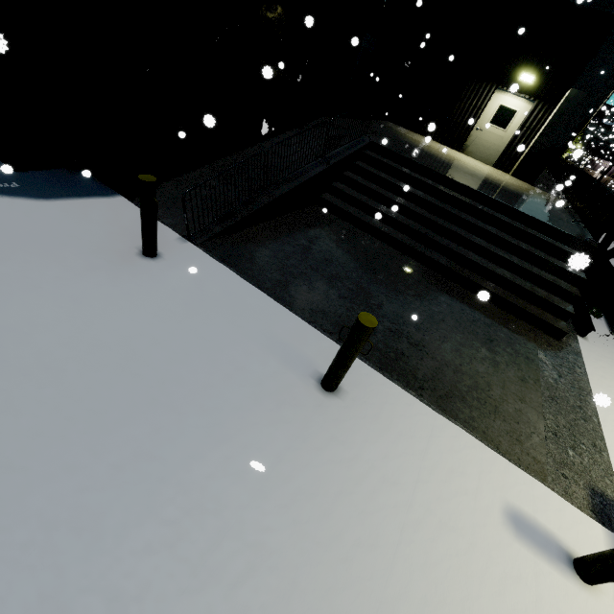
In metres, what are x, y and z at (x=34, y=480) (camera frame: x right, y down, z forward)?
(-2.05, 1.30, 2.31)

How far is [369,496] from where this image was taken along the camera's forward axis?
2.96 m

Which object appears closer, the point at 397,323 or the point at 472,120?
the point at 397,323

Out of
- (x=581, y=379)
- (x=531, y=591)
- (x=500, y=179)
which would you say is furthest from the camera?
(x=500, y=179)

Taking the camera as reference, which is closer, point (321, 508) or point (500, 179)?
point (321, 508)

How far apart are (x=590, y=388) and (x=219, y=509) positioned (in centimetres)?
673

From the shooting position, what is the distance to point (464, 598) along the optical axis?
102 inches

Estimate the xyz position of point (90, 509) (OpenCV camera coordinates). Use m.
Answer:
(-1.61, 1.51, 2.28)

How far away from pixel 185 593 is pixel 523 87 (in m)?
16.7

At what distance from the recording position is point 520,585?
2.77m

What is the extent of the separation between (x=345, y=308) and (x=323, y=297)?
0.41 meters

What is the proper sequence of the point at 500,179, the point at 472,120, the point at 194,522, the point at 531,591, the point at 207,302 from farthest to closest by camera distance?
the point at 500,179, the point at 472,120, the point at 207,302, the point at 531,591, the point at 194,522

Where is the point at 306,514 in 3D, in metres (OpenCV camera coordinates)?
(0.00, 1.81, 2.67)

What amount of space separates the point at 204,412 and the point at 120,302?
1816 mm

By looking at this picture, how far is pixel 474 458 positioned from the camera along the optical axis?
3.64 meters

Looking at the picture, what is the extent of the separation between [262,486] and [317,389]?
125cm

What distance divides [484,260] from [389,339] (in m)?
4.24

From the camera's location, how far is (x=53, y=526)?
7.06ft

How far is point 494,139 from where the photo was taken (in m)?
12.8

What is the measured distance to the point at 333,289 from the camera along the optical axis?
5.48 m

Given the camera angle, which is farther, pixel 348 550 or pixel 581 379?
pixel 581 379

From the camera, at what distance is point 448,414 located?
4.11 metres

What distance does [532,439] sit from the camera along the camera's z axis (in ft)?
13.9
